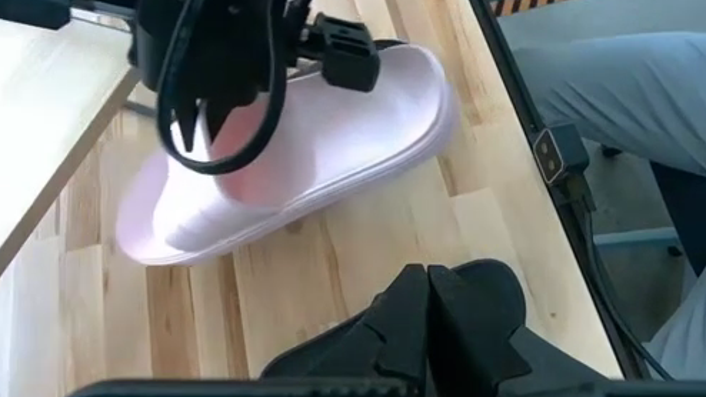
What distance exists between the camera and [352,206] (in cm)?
46.9

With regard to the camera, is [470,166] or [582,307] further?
[470,166]

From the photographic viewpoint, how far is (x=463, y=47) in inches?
20.58

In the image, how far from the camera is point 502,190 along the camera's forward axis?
45.2cm

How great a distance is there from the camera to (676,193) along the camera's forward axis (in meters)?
0.614

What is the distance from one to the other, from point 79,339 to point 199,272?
4.98 inches

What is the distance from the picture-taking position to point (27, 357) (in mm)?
457

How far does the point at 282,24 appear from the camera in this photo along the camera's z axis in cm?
22.6

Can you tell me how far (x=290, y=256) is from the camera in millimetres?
458

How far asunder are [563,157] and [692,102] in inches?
14.02

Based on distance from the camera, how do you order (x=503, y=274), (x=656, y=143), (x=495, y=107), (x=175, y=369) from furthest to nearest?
1. (x=656, y=143)
2. (x=495, y=107)
3. (x=175, y=369)
4. (x=503, y=274)

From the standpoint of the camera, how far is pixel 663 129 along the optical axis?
0.623 meters

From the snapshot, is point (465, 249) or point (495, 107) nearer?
point (465, 249)

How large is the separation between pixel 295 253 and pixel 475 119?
234 millimetres

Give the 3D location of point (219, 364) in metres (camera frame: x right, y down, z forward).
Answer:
(-0.121, 0.152, 0.429)

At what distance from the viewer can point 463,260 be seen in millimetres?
432

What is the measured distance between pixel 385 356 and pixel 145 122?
1.794ft

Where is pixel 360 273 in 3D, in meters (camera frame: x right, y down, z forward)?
(0.008, 0.072, 0.442)

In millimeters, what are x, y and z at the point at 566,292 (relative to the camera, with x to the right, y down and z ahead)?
(196, 86, 407)

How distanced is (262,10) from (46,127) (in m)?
0.240

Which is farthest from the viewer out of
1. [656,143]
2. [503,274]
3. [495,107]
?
[656,143]

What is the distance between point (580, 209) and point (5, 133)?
48.4 centimetres
